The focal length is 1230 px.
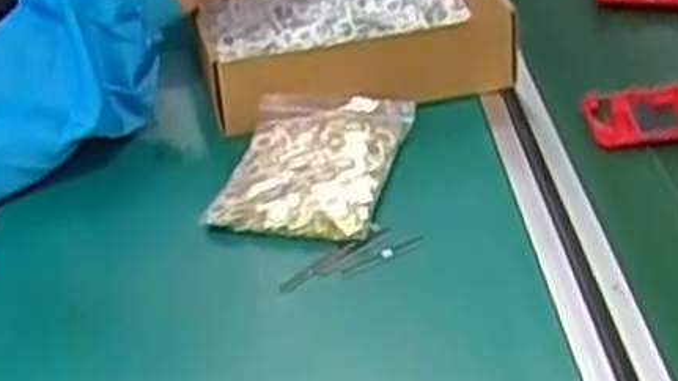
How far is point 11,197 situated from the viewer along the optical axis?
75.1cm

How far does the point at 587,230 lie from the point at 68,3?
1.085ft

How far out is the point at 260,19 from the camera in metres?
0.894

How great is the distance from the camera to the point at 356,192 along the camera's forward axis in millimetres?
698

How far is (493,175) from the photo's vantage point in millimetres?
716

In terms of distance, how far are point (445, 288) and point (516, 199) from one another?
0.070 m

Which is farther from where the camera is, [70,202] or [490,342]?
[70,202]

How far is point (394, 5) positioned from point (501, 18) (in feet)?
0.361

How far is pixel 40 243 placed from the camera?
2.412ft

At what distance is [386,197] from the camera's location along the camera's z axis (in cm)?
71.2

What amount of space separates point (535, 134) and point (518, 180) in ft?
0.210

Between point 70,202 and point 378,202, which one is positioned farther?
point 70,202

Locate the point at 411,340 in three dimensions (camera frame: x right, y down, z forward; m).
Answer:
(0.040, 0.082, 0.668)

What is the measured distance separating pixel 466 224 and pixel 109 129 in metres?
0.251

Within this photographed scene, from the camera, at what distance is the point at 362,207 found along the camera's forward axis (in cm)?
69.0

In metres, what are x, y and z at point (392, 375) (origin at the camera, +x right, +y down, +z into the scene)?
(0.030, 0.103, 0.681)

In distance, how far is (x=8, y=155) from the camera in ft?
2.422

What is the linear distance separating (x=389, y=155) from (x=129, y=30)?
0.173 m

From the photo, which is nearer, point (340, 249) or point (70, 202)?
point (340, 249)

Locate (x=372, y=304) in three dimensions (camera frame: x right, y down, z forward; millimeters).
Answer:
(18, 62, 671)

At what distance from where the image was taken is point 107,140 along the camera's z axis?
2.568 feet
